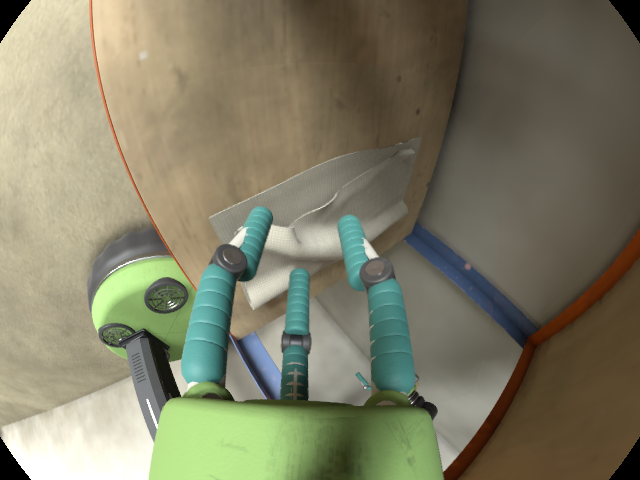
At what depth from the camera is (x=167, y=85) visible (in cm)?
9.5

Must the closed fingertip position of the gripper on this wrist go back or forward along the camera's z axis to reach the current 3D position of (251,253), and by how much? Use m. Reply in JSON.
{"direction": "back", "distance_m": 0.038}

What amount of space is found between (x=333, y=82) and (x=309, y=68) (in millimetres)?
29

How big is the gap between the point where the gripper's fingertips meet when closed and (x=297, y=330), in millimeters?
44

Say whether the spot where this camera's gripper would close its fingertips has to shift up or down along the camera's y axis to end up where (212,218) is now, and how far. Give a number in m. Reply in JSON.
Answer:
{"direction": "up", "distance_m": 0.025}

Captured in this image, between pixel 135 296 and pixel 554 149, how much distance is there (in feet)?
3.032

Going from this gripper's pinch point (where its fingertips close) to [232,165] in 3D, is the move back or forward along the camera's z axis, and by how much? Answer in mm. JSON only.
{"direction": "forward", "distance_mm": 33}

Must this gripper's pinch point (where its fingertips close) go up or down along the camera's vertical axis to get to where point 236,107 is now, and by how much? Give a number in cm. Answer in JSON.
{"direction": "up", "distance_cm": 10.1}

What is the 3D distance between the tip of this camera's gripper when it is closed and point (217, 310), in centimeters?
7.1

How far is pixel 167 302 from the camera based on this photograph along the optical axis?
0.530m

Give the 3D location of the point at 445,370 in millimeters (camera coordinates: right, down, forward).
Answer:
(423, 440, 593)

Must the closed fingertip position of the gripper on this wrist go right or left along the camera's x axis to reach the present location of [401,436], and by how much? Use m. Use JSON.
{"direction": "right", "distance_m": 0.025}

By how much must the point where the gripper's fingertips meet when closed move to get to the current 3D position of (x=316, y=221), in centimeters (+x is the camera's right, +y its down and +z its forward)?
(0.6, -2.9, 13.8)

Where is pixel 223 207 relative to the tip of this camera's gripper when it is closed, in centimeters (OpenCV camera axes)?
(-7.3, -3.5, 5.1)

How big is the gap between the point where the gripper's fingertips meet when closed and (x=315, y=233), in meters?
0.142

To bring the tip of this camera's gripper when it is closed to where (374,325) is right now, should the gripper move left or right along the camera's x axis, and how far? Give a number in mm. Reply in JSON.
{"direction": "right", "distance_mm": 28}

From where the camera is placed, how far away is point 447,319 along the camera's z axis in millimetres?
521

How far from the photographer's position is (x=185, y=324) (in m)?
0.633

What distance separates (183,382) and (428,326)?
1.286 meters

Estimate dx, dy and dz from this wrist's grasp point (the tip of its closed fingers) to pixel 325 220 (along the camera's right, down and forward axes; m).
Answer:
(0.017, -0.031, 0.146)
